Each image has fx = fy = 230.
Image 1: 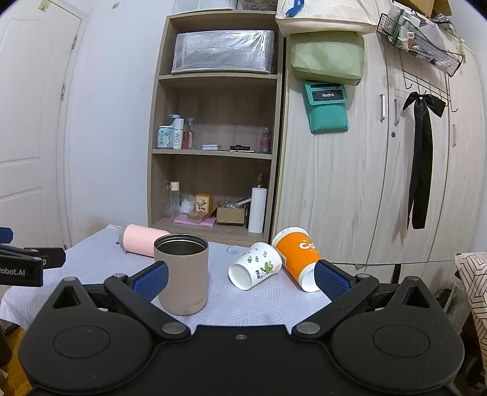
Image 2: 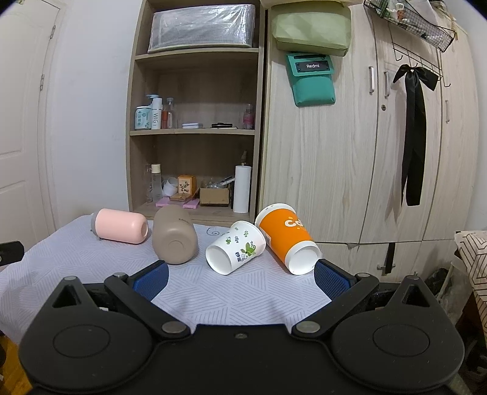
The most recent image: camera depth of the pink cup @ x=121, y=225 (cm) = 38.4
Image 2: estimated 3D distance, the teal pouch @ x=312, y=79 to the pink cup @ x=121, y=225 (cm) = 62.9
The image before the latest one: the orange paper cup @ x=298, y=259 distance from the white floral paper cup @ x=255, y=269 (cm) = 8.7
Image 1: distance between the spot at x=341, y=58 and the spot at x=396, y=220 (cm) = 60.7
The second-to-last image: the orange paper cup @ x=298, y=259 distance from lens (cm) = 39.7
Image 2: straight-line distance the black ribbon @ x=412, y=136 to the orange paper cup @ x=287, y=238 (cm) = 56.6
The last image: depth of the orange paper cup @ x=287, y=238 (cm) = 35.8
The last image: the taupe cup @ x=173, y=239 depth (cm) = 33.3
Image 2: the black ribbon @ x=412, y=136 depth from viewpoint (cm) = 53.7
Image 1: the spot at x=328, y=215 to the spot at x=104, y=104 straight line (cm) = 137.0
